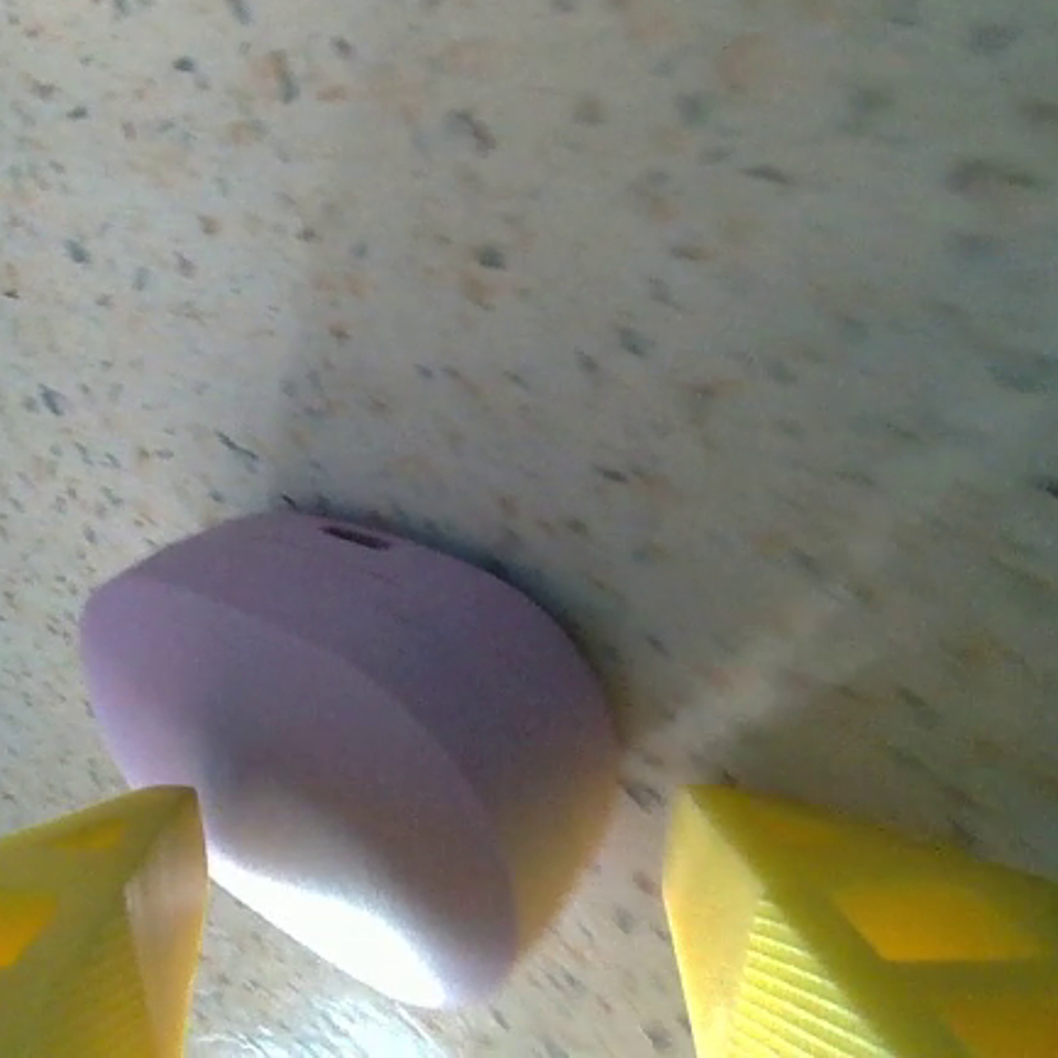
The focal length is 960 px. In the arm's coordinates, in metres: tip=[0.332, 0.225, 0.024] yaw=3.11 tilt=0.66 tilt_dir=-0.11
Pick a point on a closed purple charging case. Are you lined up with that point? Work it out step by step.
Closed purple charging case: pixel (345, 741)
Where the gripper would land if it went straight down: (435, 836)
Offset right in the image ≈ -0.003 m
Offset up in the image ≈ 0.017 m
Image right, in the arm's axes = (cos(yaw), sin(yaw)) = (cos(3.11), sin(3.11)) = (-1.000, 0.032)
Image up, in the arm's axes = (-sin(yaw), cos(yaw)) = (-0.032, -1.000)
Move = offset right × image right + offset up × image up = -0.003 × (-1.000, 0.032) + 0.017 × (-0.032, -1.000) = (0.002, -0.017) m
New position = tip + move = (0.332, 0.225) + (0.002, -0.017) = (0.334, 0.208) m
Distance to move = √(0.002² + (-0.017)²) = 0.017 m
Lined up (within 0.02 m)? 0.017 < 0.02, so yes
